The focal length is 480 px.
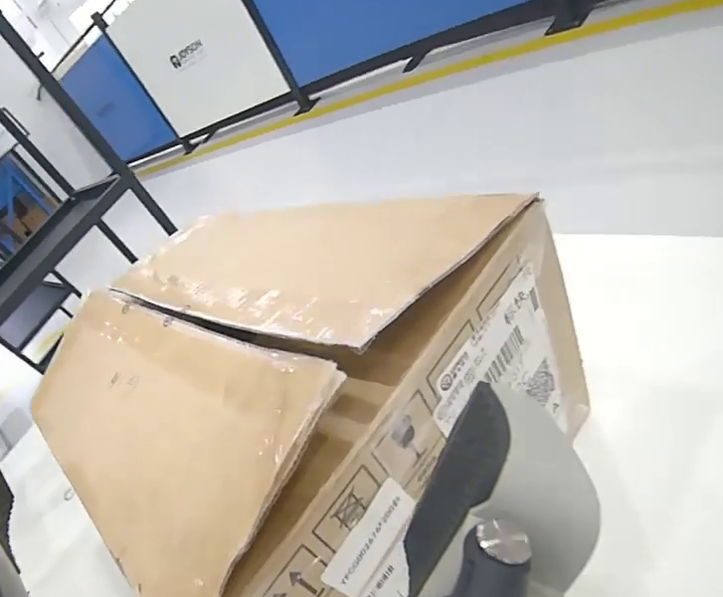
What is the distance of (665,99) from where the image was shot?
5.352 ft

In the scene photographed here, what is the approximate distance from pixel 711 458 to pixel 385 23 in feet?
8.98

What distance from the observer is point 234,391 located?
19.8 centimetres

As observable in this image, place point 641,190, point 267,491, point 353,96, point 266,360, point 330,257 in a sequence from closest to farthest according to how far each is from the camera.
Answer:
point 267,491 < point 266,360 < point 330,257 < point 641,190 < point 353,96

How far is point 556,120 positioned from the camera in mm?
1810

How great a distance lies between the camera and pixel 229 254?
1.060 ft

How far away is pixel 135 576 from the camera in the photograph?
17.2cm

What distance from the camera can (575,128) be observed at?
1732 millimetres

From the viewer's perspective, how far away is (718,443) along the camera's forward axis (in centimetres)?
29.6

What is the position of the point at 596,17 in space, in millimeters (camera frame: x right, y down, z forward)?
(889, -1066, 2194)

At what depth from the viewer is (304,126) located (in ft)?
9.72

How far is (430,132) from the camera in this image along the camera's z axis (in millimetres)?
2153

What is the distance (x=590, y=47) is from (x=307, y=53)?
4.970ft

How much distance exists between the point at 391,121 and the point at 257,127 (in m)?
1.43

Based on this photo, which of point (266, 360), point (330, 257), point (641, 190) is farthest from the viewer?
point (641, 190)

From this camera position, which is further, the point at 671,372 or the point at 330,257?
the point at 671,372

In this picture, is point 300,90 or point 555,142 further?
point 300,90

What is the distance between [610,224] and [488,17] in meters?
1.47

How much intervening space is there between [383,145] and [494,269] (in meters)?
2.15

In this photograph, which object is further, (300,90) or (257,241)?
(300,90)

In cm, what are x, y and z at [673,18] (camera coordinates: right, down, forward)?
(102.3, -91.7, 191.3)

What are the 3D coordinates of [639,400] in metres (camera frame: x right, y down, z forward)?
(0.167, 0.065, 0.331)

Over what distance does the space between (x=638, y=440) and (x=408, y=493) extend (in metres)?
0.18
